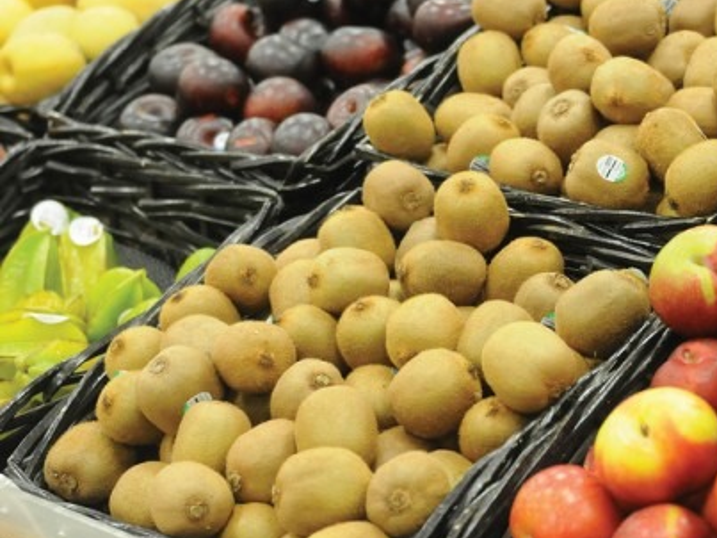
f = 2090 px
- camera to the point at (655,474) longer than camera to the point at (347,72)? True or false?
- False.
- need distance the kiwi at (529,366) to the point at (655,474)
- Around 16.7 centimeters.
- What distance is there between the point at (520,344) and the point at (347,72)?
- Around 53.1 centimeters.
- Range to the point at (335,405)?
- Around 119.2 centimeters.
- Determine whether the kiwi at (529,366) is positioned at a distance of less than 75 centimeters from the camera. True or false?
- False.
